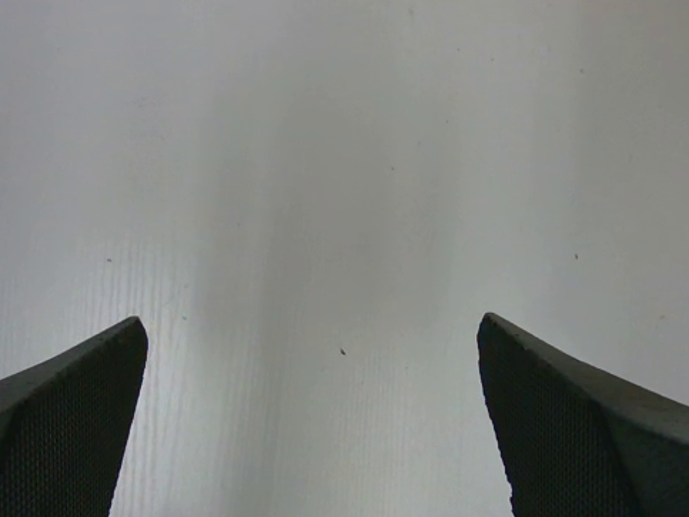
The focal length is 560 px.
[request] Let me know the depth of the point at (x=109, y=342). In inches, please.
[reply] roughly 4.7 in
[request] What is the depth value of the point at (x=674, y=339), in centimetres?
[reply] roughly 42.8 cm
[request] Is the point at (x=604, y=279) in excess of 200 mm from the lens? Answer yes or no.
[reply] yes
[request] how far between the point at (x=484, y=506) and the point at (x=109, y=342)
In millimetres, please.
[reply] roughly 343 mm
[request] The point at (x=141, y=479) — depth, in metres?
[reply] roughly 0.341 m
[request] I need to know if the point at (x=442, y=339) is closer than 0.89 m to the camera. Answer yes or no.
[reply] yes
